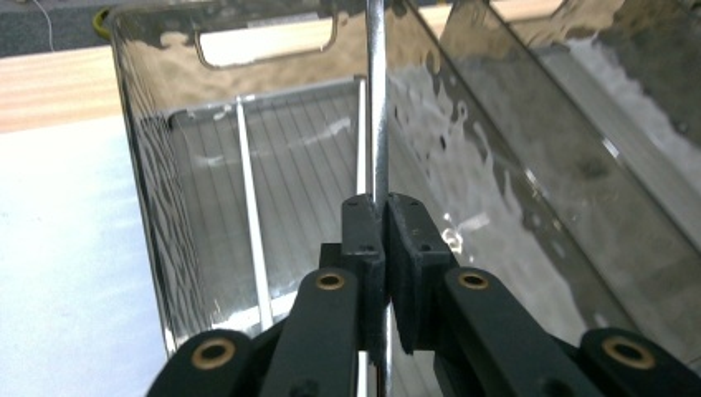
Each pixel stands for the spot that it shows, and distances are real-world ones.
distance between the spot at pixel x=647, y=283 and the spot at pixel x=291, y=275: 6.9 in
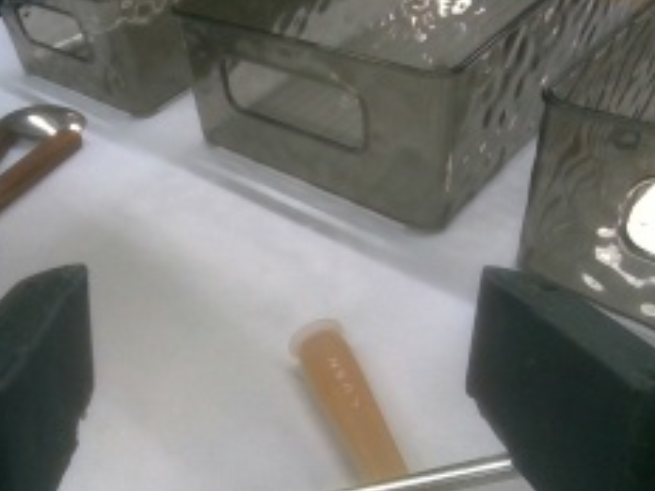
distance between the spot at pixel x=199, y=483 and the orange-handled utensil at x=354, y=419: 2.2 in
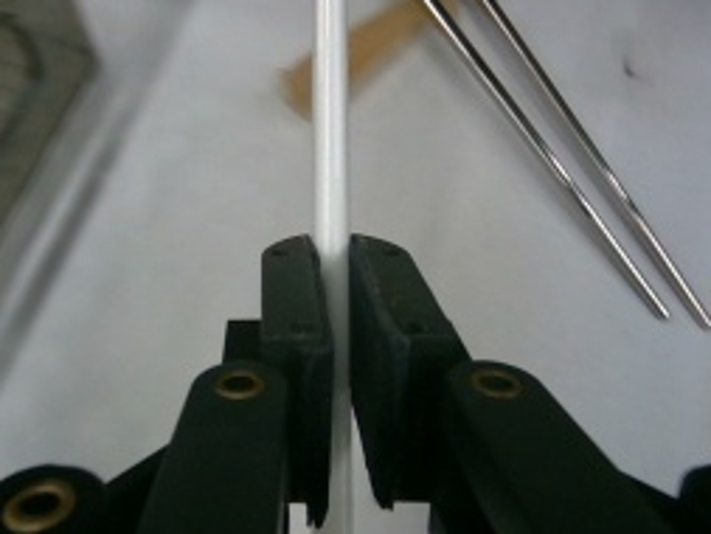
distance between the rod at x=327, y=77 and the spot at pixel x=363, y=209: 5.2 in
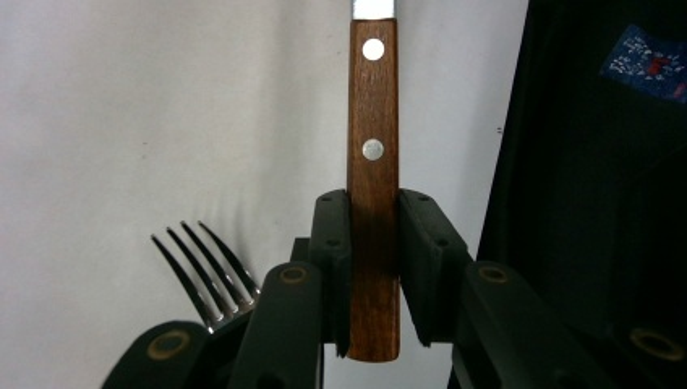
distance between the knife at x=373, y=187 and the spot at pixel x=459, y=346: 1.6 in
